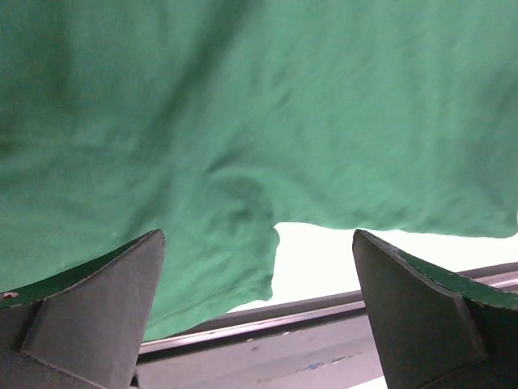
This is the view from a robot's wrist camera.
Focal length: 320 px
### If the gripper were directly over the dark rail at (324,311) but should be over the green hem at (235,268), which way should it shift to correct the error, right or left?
Left.

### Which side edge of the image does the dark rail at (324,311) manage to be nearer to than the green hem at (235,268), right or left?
Right.

